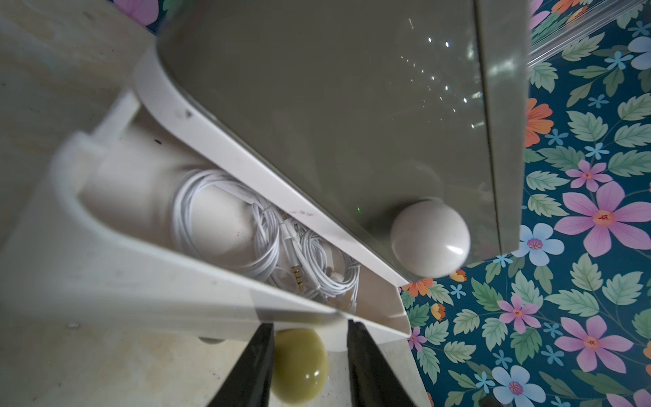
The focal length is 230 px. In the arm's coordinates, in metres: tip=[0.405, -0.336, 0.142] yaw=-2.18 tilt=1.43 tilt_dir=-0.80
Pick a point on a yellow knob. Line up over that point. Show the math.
Yellow knob: at (299, 367)
Where the gripper would land: (158, 386)
Gap right in the picture ~ -0.010 m (measured parallel to the ground, though from here the point appears right of the landing spot)
Gap up in the picture ~ -0.014 m (measured parallel to the ground, though from here the point appears above the landing spot)
Picture right, in the arm's axes = (cos(yaw), sin(yaw)) = (cos(-2.18), sin(-2.18)) = (-0.572, -0.820)
Picture up, in the arm's axes = (-sin(yaw), cos(yaw)) = (0.820, -0.572)
Move = gap right * picture right + gap up * picture up = -0.010 * (-0.572, -0.820) + (-0.014) * (0.820, -0.572) = (-0.006, 0.016) m
Goal = tip + move = (0.405, -0.336) + (-0.006, 0.016) = (0.399, -0.320) m
Distance to move = sqrt((-0.006)**2 + 0.016**2) = 0.017 m
Lined up before the move (within 0.02 m)? 0.017 < 0.02, so yes
